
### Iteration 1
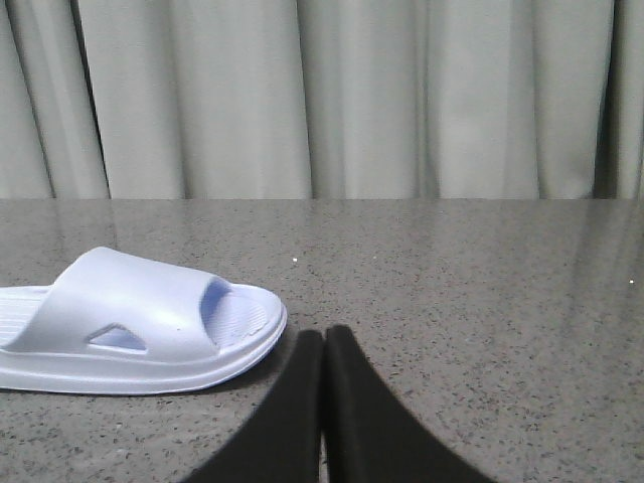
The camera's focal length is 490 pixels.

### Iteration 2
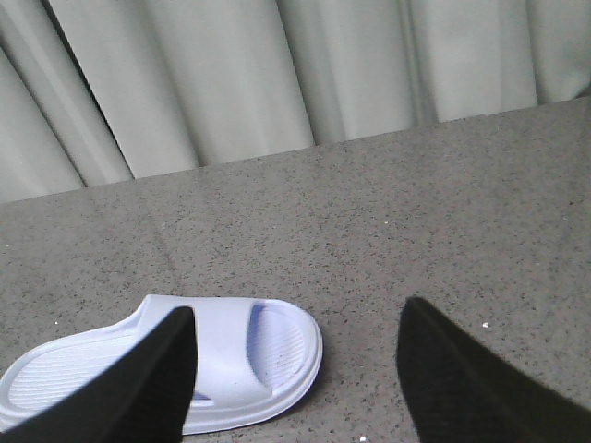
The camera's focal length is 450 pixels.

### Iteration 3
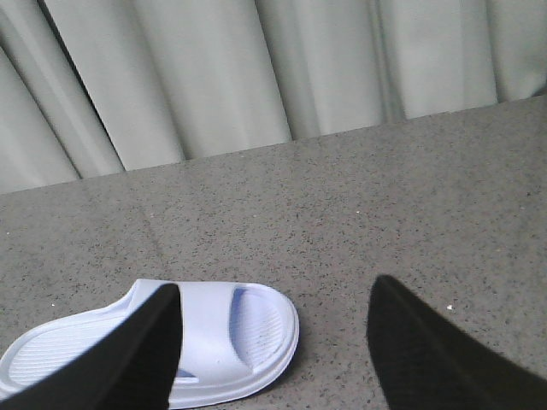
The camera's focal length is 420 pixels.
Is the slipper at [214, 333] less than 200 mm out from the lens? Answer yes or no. No
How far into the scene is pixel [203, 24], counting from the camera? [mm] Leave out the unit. 549
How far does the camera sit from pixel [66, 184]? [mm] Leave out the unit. 659
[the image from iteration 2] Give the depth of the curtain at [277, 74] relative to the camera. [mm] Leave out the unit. 566
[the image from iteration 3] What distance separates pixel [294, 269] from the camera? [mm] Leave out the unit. 394
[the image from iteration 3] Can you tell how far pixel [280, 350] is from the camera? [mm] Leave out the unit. 291
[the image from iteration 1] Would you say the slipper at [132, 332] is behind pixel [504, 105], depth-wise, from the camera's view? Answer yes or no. No
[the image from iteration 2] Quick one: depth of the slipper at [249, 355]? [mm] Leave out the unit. 300
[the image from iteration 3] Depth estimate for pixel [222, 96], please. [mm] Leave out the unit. 604
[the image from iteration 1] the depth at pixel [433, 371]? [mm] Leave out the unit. 287
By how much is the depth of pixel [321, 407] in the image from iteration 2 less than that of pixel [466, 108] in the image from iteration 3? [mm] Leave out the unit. 293
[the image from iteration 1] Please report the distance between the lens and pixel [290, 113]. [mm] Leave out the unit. 608
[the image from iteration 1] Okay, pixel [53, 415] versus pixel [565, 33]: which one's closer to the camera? pixel [53, 415]
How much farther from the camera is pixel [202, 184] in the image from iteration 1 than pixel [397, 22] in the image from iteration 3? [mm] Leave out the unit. 119
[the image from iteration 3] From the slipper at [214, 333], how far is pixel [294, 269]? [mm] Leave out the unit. 118
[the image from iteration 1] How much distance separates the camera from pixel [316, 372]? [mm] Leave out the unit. 91
